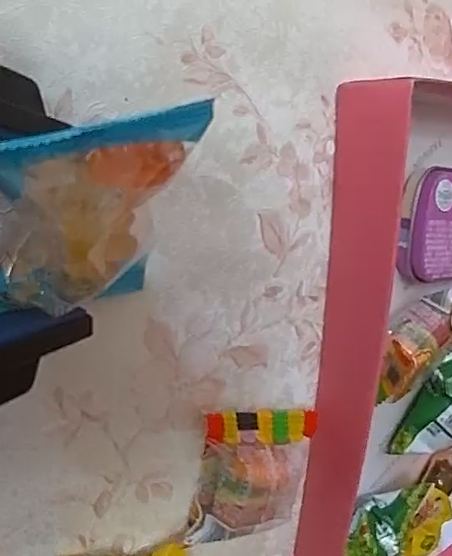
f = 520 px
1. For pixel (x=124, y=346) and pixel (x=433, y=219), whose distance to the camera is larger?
pixel (x=433, y=219)
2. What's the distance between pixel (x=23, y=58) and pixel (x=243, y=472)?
142mm
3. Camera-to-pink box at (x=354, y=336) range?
176mm
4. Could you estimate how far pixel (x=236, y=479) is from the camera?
164mm
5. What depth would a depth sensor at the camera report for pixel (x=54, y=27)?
113mm
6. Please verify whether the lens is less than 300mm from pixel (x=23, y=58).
yes
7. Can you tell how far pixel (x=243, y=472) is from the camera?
163mm
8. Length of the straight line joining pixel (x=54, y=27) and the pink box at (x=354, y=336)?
138mm
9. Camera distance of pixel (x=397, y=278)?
210mm
